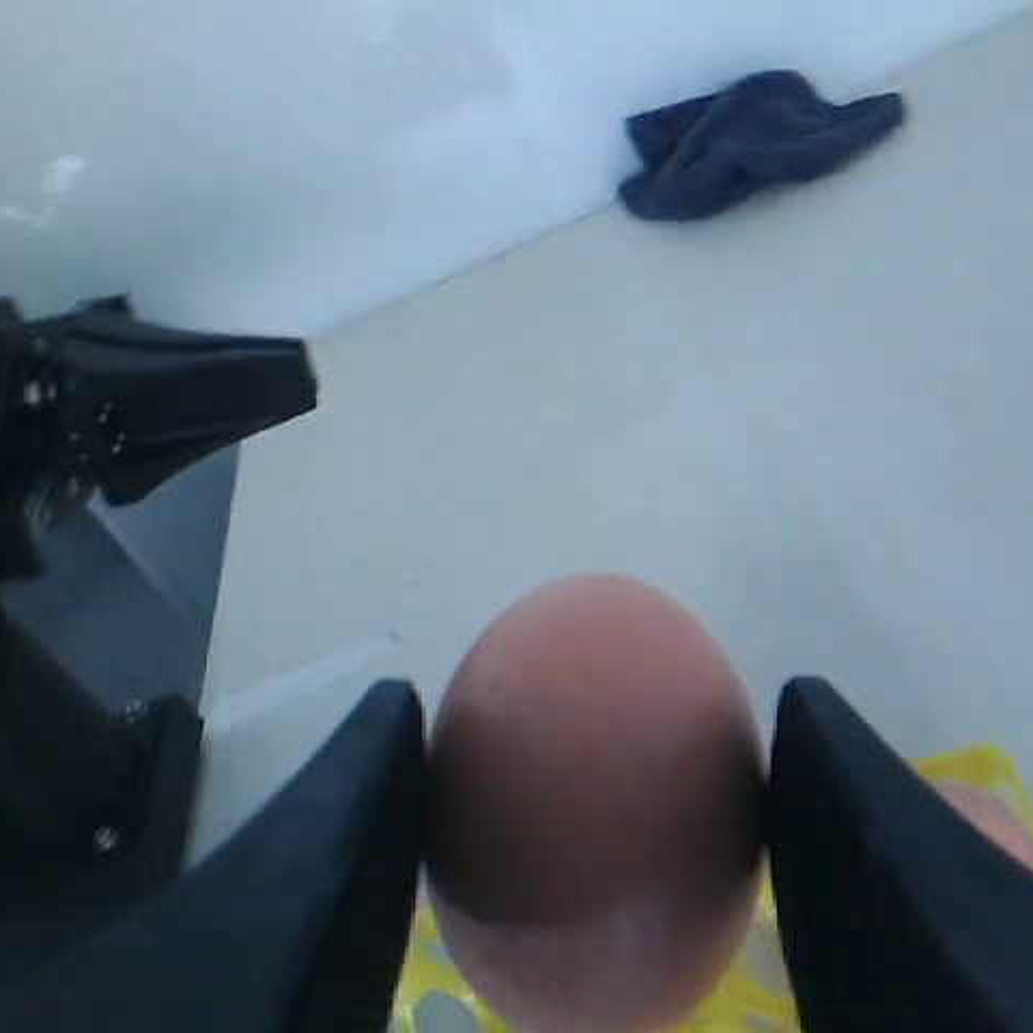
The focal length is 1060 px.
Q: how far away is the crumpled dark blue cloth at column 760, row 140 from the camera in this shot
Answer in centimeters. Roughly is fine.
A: around 74cm
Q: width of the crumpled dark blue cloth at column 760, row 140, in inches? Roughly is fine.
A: around 3in
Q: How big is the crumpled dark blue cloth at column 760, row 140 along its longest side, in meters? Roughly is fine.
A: around 0.20m
